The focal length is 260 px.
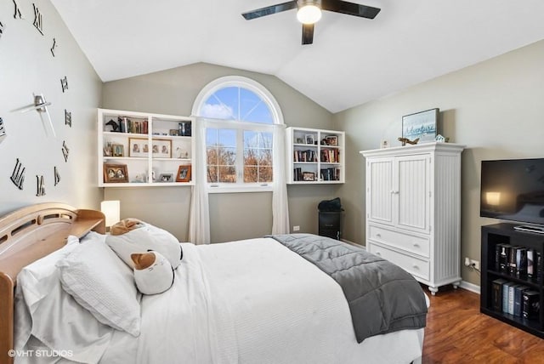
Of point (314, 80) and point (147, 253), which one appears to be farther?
point (314, 80)

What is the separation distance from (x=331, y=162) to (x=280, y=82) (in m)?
1.59

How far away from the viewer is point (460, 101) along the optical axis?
9.73 ft

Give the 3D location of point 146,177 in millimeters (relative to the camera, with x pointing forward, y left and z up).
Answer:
(3430, 1640, 61)

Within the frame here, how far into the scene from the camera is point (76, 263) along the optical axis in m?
1.12

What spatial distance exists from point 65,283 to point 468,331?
9.17 feet

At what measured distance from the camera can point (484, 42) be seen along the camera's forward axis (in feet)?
8.29

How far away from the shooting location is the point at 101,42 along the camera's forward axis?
2447 millimetres

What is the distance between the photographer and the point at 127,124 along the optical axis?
325cm

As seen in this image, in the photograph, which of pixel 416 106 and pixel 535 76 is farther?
pixel 416 106

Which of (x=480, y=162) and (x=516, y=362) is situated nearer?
(x=516, y=362)

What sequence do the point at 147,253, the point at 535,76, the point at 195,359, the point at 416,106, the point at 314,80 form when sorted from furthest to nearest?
1. the point at 314,80
2. the point at 416,106
3. the point at 535,76
4. the point at 147,253
5. the point at 195,359

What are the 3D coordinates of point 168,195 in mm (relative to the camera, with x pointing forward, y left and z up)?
(3605, 1420, -181)

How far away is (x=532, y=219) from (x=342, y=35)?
2.53 metres

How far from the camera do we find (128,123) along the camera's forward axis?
327cm

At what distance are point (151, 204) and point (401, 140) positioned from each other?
3.33 m

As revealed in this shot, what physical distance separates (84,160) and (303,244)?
229cm

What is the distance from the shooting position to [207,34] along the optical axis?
2.98m

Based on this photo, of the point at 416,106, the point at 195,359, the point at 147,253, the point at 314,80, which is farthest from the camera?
the point at 314,80

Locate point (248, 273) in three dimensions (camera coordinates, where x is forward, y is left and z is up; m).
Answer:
(1.72, 0.15, -0.60)

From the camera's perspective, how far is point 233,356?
1160mm

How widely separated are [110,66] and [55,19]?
3.59 feet

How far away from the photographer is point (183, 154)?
3.64 meters
